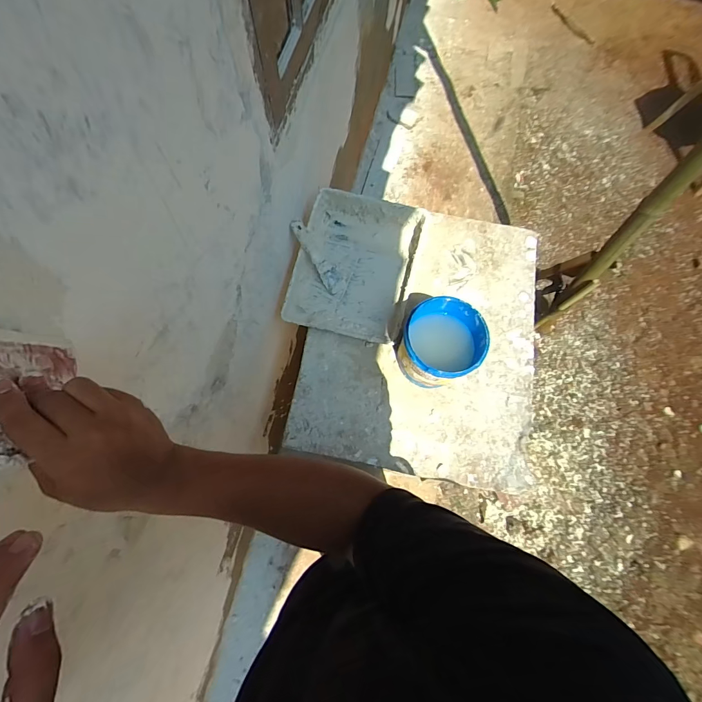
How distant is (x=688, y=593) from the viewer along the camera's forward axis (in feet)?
4.369

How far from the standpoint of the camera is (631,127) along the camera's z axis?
200.1 cm

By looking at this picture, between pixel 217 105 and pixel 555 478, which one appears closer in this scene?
pixel 217 105

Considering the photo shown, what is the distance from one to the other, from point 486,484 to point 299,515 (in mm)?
596

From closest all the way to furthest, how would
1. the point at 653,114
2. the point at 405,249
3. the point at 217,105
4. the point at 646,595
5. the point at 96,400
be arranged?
the point at 96,400, the point at 217,105, the point at 405,249, the point at 646,595, the point at 653,114

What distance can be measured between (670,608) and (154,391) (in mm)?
1867

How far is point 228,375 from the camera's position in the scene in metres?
0.705

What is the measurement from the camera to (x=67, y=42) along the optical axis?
26.2cm

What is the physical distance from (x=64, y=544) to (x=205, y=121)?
0.508 m

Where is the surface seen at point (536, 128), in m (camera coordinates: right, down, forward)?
(1.027, -1.235, 2.013)

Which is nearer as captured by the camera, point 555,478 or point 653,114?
point 555,478

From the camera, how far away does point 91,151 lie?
0.988ft

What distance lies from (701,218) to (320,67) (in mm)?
2122

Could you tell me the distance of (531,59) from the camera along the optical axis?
216.2 cm

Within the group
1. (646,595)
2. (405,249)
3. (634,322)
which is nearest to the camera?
(405,249)

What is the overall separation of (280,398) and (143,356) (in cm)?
68.6

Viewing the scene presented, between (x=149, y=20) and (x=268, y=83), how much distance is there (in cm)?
33.3

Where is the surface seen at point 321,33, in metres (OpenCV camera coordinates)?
(-0.068, -0.733, 0.837)

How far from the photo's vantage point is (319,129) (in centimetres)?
92.9

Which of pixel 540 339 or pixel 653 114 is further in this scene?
pixel 653 114

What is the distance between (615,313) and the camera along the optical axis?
1.633 m

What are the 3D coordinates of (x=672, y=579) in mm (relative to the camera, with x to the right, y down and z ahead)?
(1190, 846, 1345)

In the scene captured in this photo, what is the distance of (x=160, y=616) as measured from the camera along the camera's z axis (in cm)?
65.0
